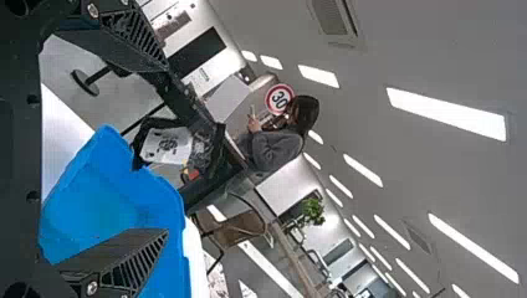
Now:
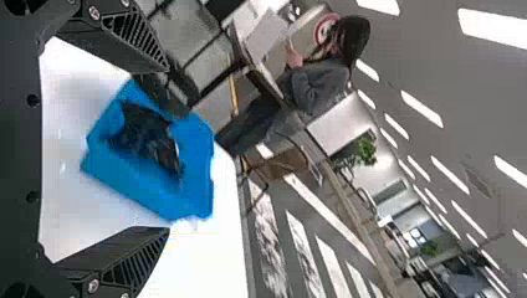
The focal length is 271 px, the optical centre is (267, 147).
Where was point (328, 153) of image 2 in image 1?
[277, 213]
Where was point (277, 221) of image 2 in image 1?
[230, 292]
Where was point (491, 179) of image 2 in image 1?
[428, 235]
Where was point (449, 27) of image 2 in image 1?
[379, 101]
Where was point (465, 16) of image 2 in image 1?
[393, 94]
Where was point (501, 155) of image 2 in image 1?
[433, 212]
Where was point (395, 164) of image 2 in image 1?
[341, 223]
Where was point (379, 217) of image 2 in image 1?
[331, 280]
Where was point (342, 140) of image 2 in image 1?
[290, 201]
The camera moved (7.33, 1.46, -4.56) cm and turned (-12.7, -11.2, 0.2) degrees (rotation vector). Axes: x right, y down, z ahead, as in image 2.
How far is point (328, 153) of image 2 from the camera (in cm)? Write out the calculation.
Match in image 1: (277, 213)
Lens distortion: small
With the camera's turn undone = (277, 213) rotated by (12.7, 11.2, -0.2) degrees = (330, 152)
Shift in x = 330 - 328 = 2 px, too small to triangulate
Estimated depth ≈ 731.4 cm
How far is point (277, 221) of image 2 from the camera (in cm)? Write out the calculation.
Match in image 1: (230, 292)
Lens distortion: small
With the camera's turn undone = (230, 292) rotated by (12.7, 11.2, -0.2) degrees = (285, 221)
Shift in x = 285 - 277 = 8 px, too small to triangulate
Estimated depth ≈ 300.8 cm
